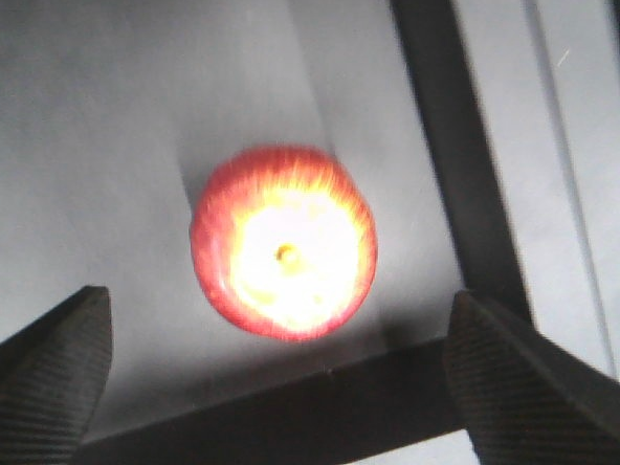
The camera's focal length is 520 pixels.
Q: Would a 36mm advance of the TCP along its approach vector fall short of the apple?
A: yes
